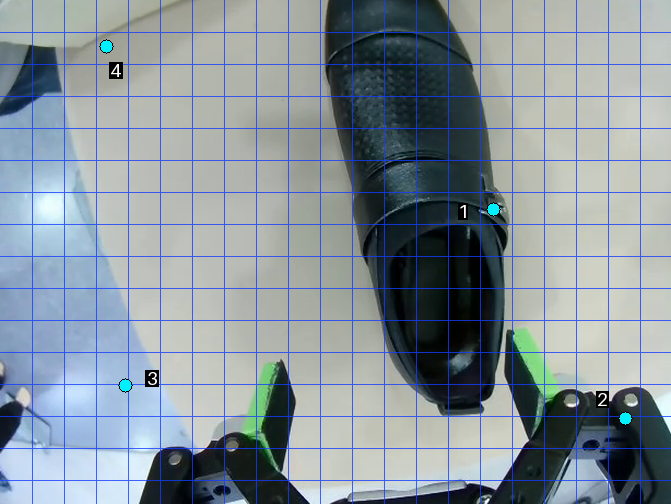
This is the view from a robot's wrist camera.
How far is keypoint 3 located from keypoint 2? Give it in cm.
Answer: Approximately 179.4 cm
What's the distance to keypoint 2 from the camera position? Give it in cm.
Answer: Approximately 7.6 cm
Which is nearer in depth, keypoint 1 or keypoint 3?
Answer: Keypoint 1
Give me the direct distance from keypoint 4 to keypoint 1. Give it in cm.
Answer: Approximately 27.7 cm
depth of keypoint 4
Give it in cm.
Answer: Approximately 22.6 cm
